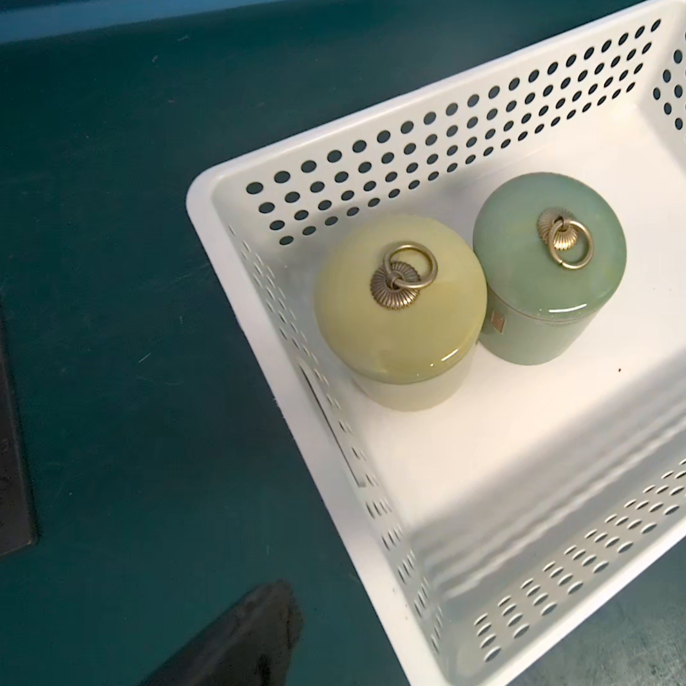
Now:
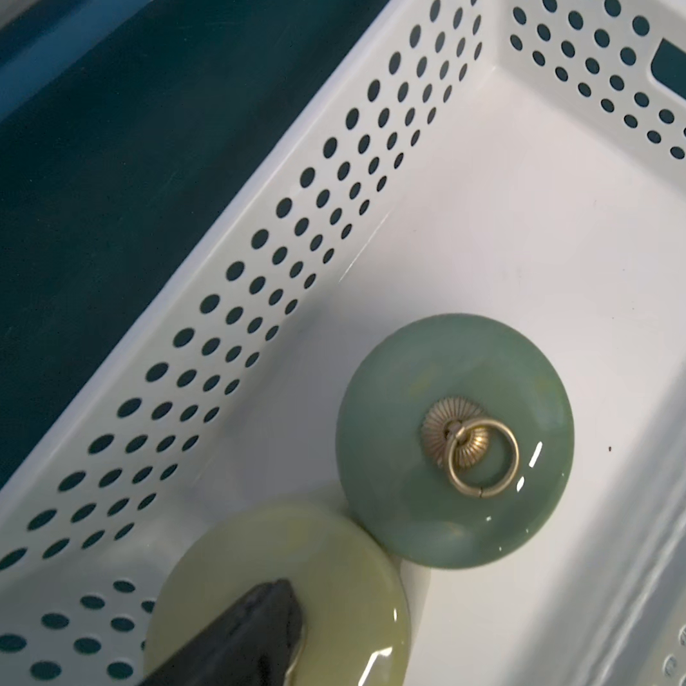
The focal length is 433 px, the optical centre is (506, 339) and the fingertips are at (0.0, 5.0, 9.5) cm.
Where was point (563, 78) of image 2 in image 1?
[678, 127]
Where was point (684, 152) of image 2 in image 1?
out of view
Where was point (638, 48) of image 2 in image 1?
out of view
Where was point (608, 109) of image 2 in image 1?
out of view
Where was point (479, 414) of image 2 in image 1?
[576, 220]
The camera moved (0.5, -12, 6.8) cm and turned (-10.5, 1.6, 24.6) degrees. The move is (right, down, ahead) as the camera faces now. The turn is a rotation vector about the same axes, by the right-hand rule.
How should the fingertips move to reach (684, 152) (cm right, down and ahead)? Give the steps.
Same point in image 1: out of view, so can't triangulate
Estimated depth ≈ 23.2 cm
Right of the camera ≈ 9.6 cm
Down from the camera ≈ -9.4 cm
Offset = (right, down, depth) − fingertips = (9.6, -9.4, 23.2) − (0.0, 5.0, 9.5) = (9.6, -14.4, 13.7) cm
Between the fingers? no
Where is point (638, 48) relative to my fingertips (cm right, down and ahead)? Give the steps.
Same point in image 1: out of view, so can't triangulate
Estimated depth ≈ 20.0 cm
Right of the camera ≈ 6.1 cm
Down from the camera ≈ -12.6 cm
Offset = (right, down, depth) − fingertips = (6.1, -12.6, 20.0) − (0.0, 5.0, 9.5) = (6.1, -17.6, 10.5) cm
Between the fingers? no
